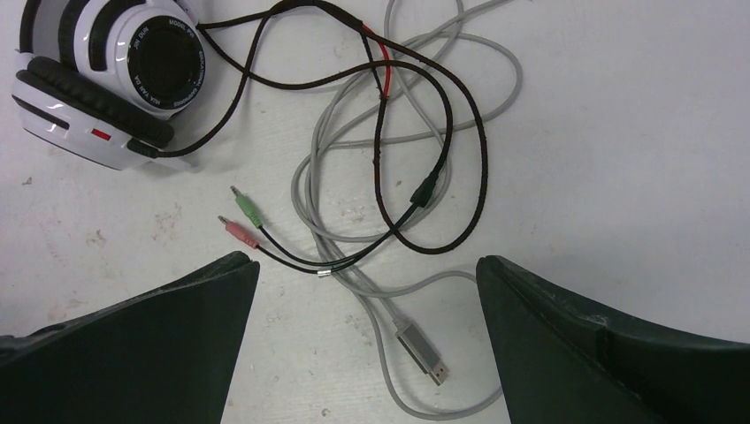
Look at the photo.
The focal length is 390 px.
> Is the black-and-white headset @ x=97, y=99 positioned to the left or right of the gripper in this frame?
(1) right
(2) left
(2) left
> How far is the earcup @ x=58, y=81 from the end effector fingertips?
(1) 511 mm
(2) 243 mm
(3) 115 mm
(2) 243 mm
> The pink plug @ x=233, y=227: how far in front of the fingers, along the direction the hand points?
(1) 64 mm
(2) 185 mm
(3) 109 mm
(3) 109 mm
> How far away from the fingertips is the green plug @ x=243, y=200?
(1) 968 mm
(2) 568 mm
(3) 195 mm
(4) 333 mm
(3) 195 mm
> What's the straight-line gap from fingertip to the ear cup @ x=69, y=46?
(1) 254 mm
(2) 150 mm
(1) 254 mm
